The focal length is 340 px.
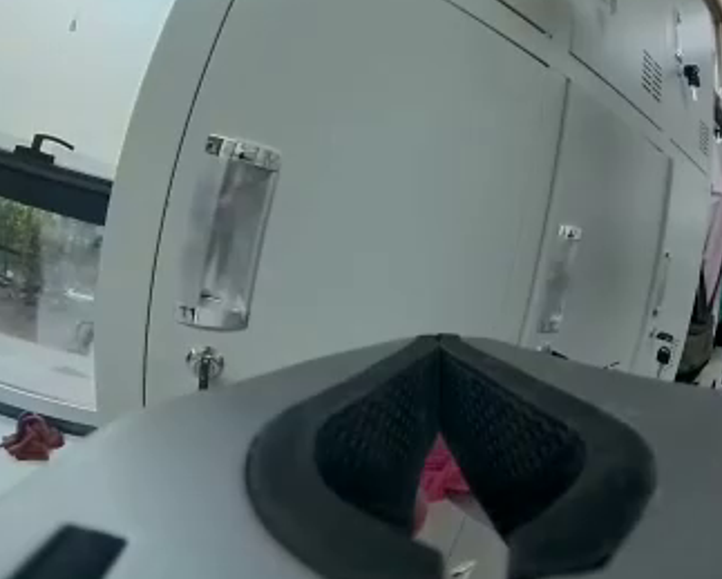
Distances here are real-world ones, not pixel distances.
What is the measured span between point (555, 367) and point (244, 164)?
0.177 meters

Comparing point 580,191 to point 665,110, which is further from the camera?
point 665,110

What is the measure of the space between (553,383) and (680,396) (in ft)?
0.104

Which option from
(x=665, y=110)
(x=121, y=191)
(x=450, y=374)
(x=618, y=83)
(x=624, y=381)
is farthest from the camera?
(x=665, y=110)

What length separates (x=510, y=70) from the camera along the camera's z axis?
0.217 metres

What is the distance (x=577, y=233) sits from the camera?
0.300m

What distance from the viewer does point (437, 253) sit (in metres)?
0.243

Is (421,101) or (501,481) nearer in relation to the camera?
(501,481)

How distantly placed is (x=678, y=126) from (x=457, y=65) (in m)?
0.481

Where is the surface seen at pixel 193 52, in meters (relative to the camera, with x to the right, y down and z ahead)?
(-0.099, -0.120, 0.150)

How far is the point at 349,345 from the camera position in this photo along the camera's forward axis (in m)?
0.241

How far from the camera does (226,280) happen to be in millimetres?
199

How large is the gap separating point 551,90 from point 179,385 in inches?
14.61

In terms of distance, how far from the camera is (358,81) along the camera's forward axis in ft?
0.604

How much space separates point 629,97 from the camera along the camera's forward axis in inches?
11.23

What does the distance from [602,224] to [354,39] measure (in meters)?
0.328

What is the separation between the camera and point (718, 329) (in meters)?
0.970

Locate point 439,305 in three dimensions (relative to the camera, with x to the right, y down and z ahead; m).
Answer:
(0.058, 0.013, 0.258)

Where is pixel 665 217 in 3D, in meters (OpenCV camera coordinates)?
(0.459, -0.077, 0.382)

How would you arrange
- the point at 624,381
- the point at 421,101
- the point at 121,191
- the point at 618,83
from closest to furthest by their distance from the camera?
the point at 624,381 < the point at 121,191 < the point at 421,101 < the point at 618,83

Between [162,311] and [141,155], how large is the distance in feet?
0.283

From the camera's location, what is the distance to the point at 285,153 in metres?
0.186

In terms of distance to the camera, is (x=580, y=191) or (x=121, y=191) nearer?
(x=121, y=191)
